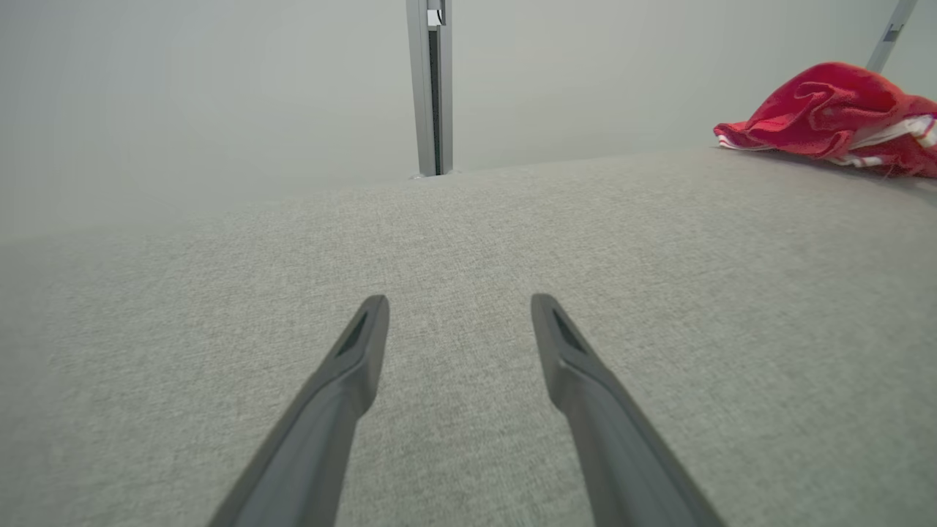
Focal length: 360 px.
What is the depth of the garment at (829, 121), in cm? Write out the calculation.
Real size ≈ 8.9 cm
Endpoints: (824, 159), (839, 62)
Size in the image = √((839 - 824)² + (159 - 62)²) = 98 px
Depth = focal length · real size / size in the image = 360 · 8.9 / 98 = 32.7 cm
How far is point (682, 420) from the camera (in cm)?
12.5
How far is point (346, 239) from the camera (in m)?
0.227
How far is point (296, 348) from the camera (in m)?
0.153
